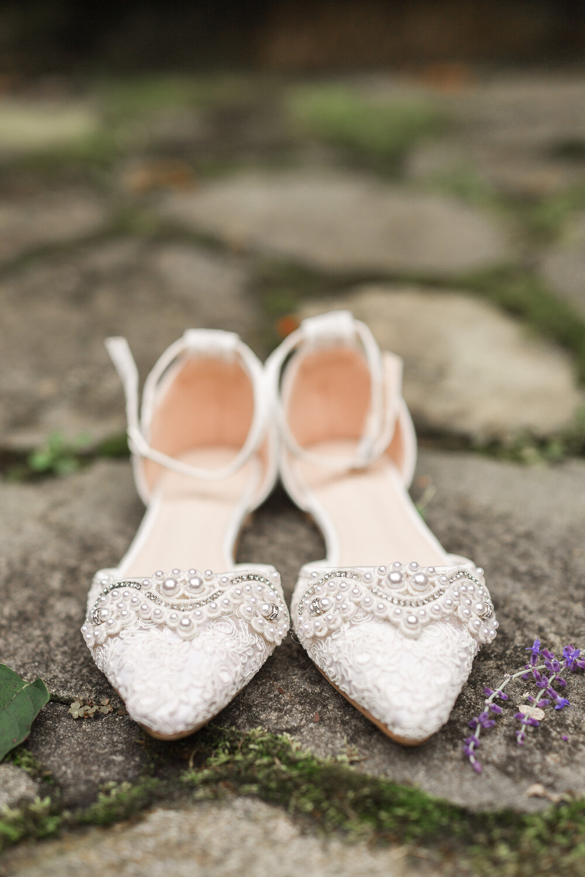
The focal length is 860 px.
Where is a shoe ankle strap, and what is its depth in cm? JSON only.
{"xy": [378, 386], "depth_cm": 45.0}
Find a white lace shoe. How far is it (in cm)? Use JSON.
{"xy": [372, 536], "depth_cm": 41.4}
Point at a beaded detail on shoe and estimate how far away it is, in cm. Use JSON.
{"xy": [185, 603], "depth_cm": 35.0}
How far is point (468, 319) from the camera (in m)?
0.574
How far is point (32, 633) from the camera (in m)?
0.377
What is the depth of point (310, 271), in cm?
62.5
